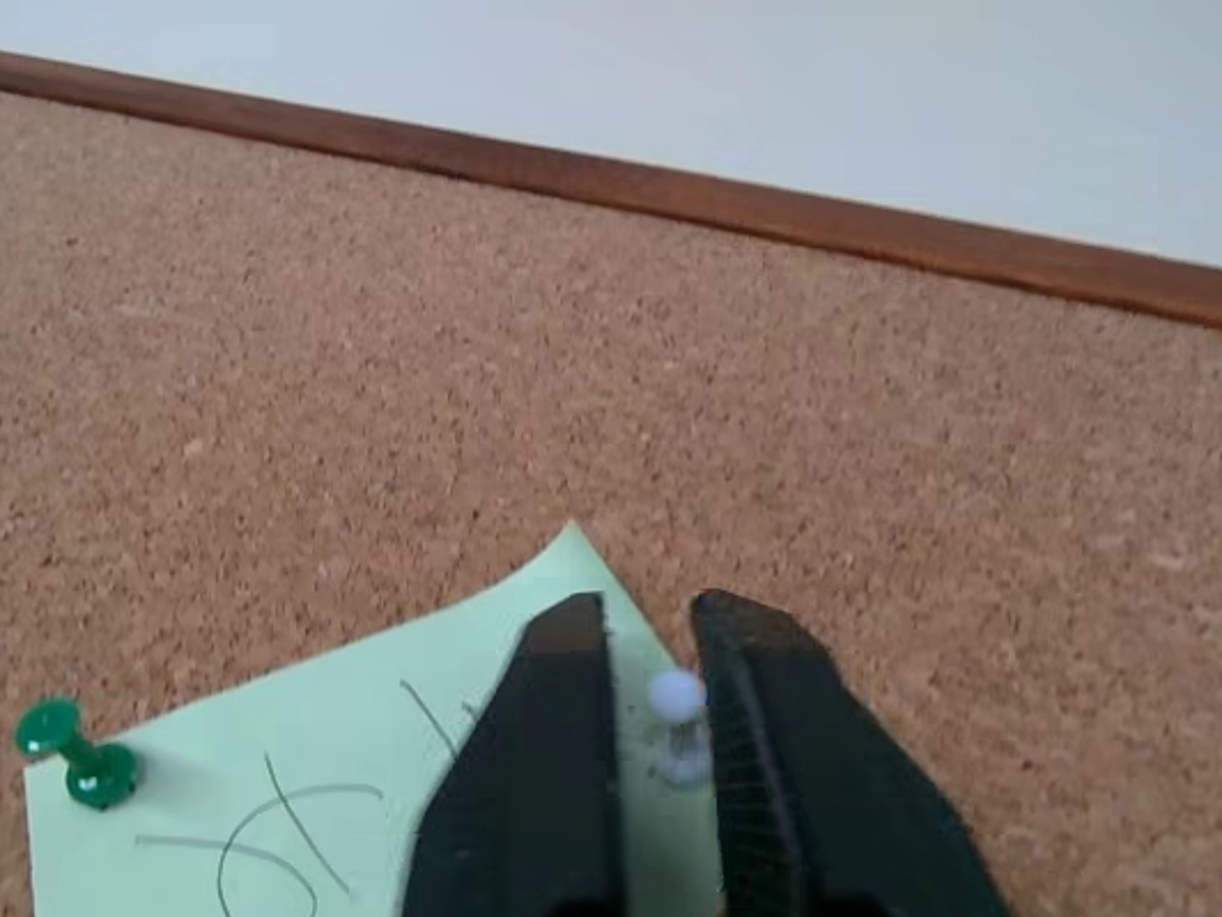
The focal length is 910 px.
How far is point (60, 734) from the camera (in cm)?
9.5
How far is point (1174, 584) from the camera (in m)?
0.119
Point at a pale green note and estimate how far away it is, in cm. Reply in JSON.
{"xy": [295, 908], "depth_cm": 9.4}
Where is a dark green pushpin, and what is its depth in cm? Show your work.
Pixel: (76, 759)
Edges: (30, 710), (126, 798)
Span in pixels = √((126 − 30)² + (798 − 710)²) = 130 px
Real span ≈ 1.5 cm
Depth = focal length × real span / span in pixels = 910 × 1.5 / 130 = 10.5 cm
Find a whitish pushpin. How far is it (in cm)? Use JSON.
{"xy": [676, 704], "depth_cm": 10.5}
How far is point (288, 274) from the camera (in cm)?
18.0
